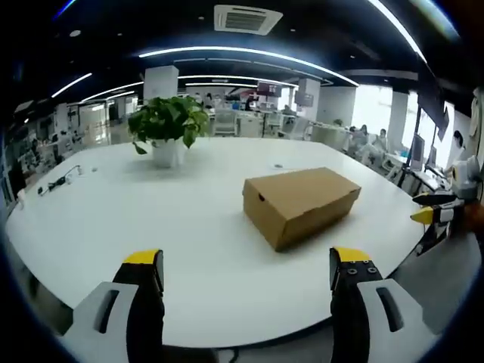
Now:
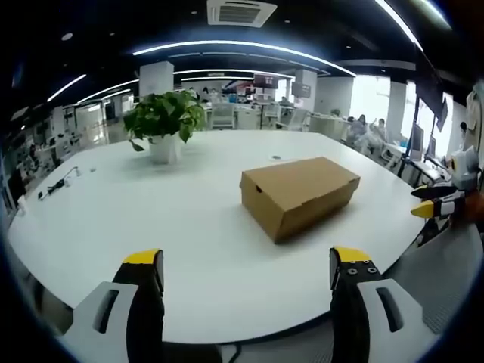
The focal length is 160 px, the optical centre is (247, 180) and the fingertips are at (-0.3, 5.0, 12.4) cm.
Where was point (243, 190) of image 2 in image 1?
[245, 198]
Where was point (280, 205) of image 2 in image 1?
[282, 213]
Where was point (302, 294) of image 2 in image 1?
[301, 301]
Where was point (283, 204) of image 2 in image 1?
[285, 213]
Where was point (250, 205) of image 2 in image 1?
[252, 212]
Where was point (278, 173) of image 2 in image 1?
[281, 182]
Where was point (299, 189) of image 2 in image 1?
[301, 198]
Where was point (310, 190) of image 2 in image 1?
[311, 199]
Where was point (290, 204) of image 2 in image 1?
[292, 212]
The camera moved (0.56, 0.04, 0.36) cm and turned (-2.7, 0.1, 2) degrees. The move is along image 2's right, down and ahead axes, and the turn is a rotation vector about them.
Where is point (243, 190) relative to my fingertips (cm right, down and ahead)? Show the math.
Match in image 1: (245, 198)
Lens distortion: small
Without the rotation = (245, 198) rotated by (2.7, -0.1, -2) degrees = (245, 190)
Parallax in x = 245 - 243 = 2 px, too small to triangulate
Depth: about 37.7 cm
Right of the camera: about -1.1 cm
Down from the camera: about 2.6 cm
From the fingertips = (right, down, depth) - fingertips = (-1.1, 2.6, 37.7) - (-0.3, 5.0, 12.4) = (-0.8, -2.4, 25.3) cm
Would closing now pinch that exact spot? no
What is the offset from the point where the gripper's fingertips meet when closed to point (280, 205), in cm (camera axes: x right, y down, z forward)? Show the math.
Match in image 1: (282, 213)
Lens distortion: small
Without the rotation = (282, 213) rotated by (2.7, -0.1, -2) degrees = (282, 204)
Parallax in x = 282 - 280 = 2 px, too small to triangulate
Depth: about 26.1 cm
Right of the camera = (x - centre x) * depth / focal length = (280 - 247) * 26.1 / 160 = 5.4 cm
Down from the camera = (y - centre y) * depth / focal length = (205 - 180) * 26.1 / 160 = 4.1 cm
From the fingertips = (right, down, depth) - fingertips = (5.4, 4.1, 26.1) - (-0.3, 5.0, 12.4) = (5.7, -0.9, 13.7) cm
Would closing now pinch that exact spot? no
